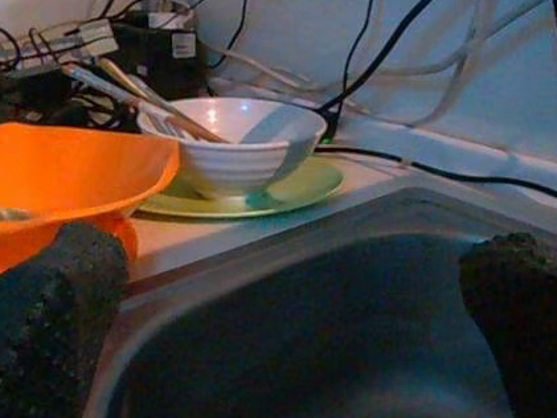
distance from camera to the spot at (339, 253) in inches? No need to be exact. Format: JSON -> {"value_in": 16}
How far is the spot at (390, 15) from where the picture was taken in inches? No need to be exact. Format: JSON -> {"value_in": 21}
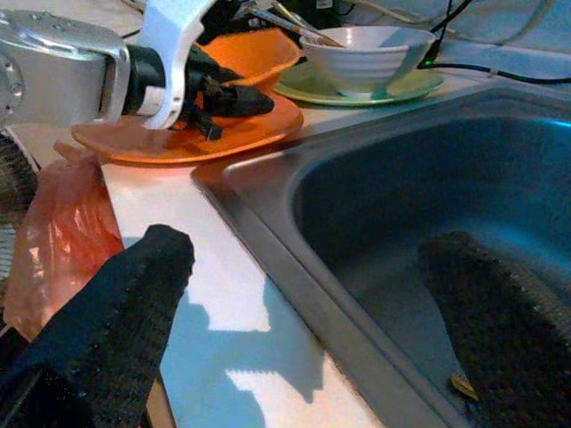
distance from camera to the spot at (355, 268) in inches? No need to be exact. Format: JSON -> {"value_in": 16}
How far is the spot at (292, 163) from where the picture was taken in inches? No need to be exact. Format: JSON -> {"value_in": 12}
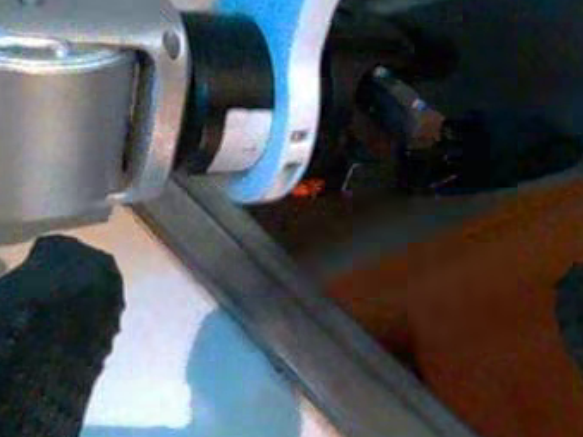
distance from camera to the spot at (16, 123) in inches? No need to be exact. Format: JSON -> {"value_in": 6}
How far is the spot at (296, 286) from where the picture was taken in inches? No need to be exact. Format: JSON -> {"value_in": 9}
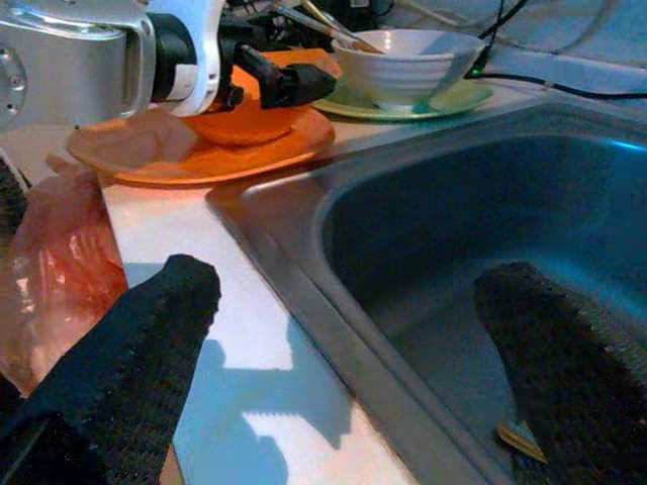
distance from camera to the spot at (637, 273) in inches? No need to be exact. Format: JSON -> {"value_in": 15}
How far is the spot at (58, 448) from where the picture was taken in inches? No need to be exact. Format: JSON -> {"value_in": 2}
